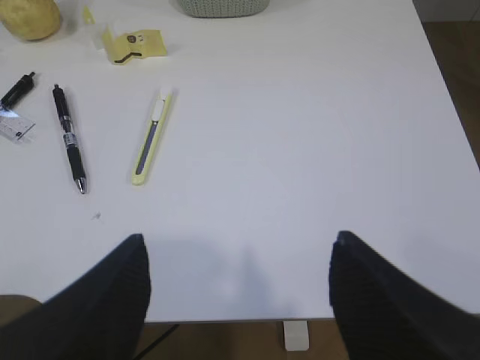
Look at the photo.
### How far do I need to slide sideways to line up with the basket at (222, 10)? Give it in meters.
0.012 meters left

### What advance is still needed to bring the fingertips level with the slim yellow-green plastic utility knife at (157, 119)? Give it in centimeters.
28.8 centimeters

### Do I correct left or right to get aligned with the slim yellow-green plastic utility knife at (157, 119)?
Left

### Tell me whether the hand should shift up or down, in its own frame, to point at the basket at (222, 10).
Up

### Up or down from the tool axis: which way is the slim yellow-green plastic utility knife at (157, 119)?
Down

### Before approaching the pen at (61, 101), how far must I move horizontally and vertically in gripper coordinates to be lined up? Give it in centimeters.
19.0 centimeters left, 3.1 centimeters down

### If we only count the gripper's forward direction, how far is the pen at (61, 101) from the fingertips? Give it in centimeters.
30.8 centimeters

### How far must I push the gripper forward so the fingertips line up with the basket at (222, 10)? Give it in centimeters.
42.5 centimeters

